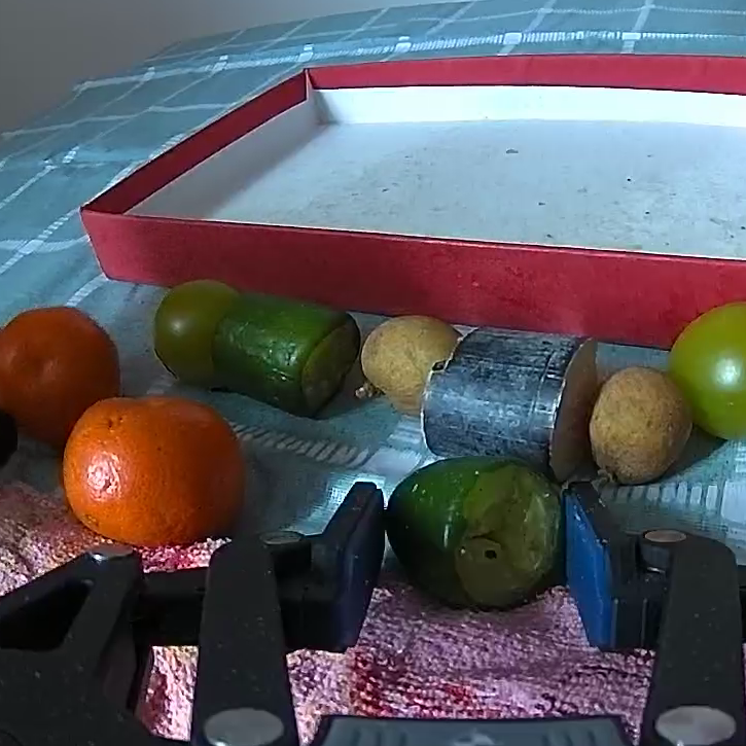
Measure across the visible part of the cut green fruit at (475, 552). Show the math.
Physical size ≈ 2.8 cm
Opposite edges: (475, 457), (475, 609)
Size in pixels = 609 − 457 = 152 px
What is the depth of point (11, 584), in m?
0.150
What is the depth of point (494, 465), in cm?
13.7
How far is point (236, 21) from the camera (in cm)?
97.8
